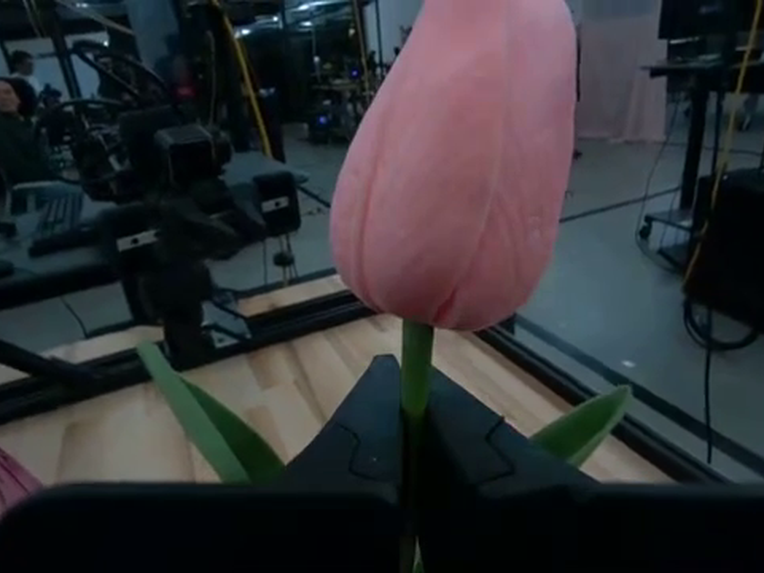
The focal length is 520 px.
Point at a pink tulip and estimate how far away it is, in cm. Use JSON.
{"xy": [452, 159], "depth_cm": 7.6}
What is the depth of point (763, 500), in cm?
3.5
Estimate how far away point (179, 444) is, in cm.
55.5
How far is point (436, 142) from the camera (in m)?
0.076
